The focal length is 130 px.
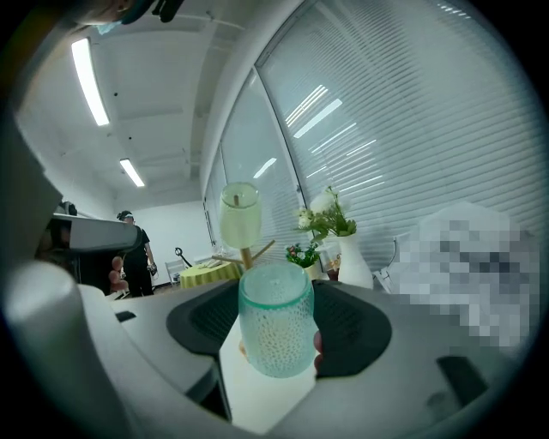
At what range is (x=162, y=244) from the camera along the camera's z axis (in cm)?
299.2

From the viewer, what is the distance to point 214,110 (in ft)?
5.358

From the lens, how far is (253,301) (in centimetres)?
7.6

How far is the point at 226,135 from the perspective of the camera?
1.366 meters

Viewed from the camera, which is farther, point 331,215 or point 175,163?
point 175,163

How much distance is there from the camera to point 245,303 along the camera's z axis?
0.079 meters

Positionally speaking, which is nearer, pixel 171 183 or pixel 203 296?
pixel 203 296

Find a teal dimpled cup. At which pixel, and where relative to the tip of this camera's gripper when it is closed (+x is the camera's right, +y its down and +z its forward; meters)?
(274, 331), offset (0.006, 0.026, -0.035)

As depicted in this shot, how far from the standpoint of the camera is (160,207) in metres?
3.179

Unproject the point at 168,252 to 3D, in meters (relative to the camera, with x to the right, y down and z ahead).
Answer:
(-3.110, 1.043, 3.032)

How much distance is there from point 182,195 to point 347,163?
4579 millimetres

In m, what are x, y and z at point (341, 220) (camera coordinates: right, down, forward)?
(0.181, 0.012, 0.336)

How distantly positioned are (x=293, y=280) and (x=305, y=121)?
67.7 centimetres

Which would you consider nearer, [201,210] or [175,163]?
[175,163]

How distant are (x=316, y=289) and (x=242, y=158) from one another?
1225 mm

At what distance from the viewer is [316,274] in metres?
0.515

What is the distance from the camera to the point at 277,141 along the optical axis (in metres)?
0.698

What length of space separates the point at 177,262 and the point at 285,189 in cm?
265.1
